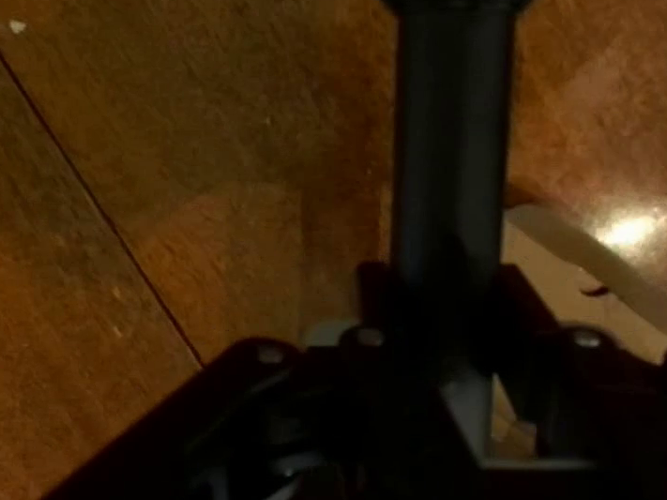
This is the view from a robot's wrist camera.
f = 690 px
> Less than 600 mm from the camera: is that where the tabletop seen at <229, 83> is?
A) No
B) Yes
B) Yes
> Looking at this photo, is the rod seen at <454, 112> or pixel <2, 190> farther from where the picture was taken?
A) the rod seen at <454, 112>
B) pixel <2, 190>
B) pixel <2, 190>
> How far away does pixel <432, 179> sit from the point where this was shot?
A) 151 mm
B) 235 mm
C) 62 mm
D) 97 mm
A) 151 mm
> Is pixel <20, 277> more in the foreground than pixel <480, 66>?
A) Yes
B) No
B) No
> How much farther from the camera is pixel <543, 111> than pixel <480, 250>?
A) 83 mm
B) 48 mm
A) 83 mm
> what depth is pixel <217, 365> at
A) 117 mm
B) 56 mm
C) 242 mm
D) 27 mm
A) 117 mm
> need distance pixel <2, 190> to the tabletop seen at <229, 83>
A) 186 mm
B) 91 mm
B) 91 mm
> Between pixel <20, 277> and the rod seen at <454, 112>, what's the distance?
A) 111 mm
B) 182 mm
B) 182 mm
